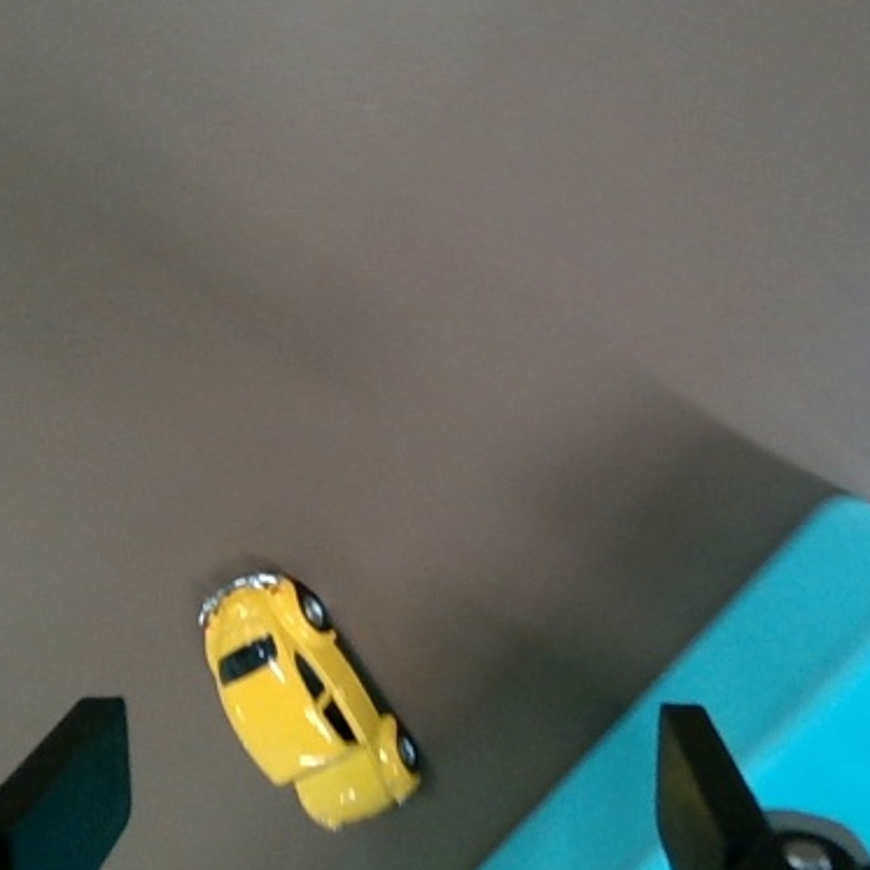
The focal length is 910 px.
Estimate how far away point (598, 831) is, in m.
0.289
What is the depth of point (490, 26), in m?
0.298
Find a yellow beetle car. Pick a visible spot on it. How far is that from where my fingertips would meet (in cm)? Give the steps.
Where the fingertips would meet: at (401, 724), depth: about 16.4 cm
Yellow beetle car: at (302, 707), depth: about 33.2 cm
Forward = object depth - fingertip depth = 33.2 - 16.4 = 16.8 cm
Right of the fingertips: about -4.8 cm
Down from the fingertips: about 5.6 cm
Total distance = sqrt(forward^2 + right^2 + down^2) = sqrt(16.8^2 + (-4.8)^2 + 5.6^2) = 18.3 cm
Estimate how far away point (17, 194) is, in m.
0.329
